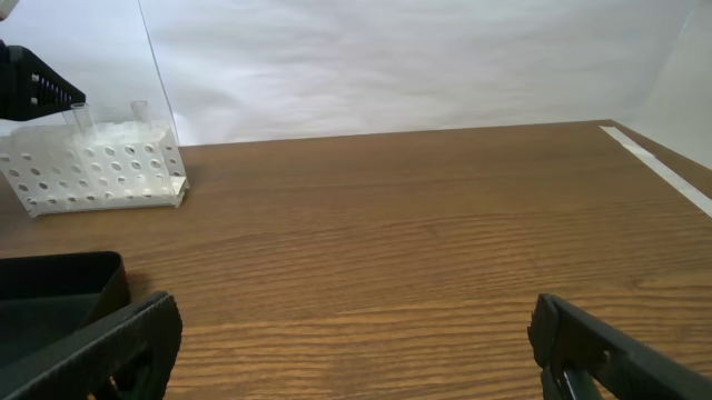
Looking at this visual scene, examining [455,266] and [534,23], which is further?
[534,23]

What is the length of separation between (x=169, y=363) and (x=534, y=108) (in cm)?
69.2

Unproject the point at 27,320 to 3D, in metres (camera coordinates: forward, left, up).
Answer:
(0.306, 0.280, -0.099)

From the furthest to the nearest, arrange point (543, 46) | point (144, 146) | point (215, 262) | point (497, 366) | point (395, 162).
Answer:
point (543, 46)
point (395, 162)
point (144, 146)
point (215, 262)
point (497, 366)

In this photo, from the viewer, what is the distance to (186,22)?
1.678 ft

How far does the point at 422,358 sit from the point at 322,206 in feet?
0.753

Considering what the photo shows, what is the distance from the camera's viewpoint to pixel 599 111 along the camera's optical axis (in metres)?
0.661

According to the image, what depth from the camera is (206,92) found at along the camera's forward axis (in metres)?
0.566

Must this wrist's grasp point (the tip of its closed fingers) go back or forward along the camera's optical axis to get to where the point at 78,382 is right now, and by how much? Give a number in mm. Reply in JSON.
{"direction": "back", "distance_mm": 34}

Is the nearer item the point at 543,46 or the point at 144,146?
the point at 144,146

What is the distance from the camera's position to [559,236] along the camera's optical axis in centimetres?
39.1

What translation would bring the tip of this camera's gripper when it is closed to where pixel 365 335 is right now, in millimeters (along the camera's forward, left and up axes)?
(192, -7, -76)

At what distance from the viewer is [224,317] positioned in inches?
12.09

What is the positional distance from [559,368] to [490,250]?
12.02 inches

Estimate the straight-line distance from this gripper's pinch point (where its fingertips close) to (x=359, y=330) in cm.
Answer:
20.9

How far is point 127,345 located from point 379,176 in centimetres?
44.5

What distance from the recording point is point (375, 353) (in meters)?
0.276

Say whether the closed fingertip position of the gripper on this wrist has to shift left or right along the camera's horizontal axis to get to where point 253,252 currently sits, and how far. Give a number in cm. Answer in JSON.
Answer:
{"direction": "left", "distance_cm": 10.7}

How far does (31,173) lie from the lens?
0.416m

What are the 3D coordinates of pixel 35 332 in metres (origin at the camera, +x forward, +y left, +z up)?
(0.296, 0.264, -0.106)

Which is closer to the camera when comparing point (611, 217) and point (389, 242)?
point (389, 242)

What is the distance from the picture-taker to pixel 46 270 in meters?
0.315

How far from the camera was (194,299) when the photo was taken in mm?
323

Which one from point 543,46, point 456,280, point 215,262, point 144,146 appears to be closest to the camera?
point 456,280

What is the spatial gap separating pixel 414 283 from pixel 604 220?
24.9 centimetres

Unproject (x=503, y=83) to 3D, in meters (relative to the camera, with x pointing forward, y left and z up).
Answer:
(0.609, -0.248, 0.203)

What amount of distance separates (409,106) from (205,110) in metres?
0.335
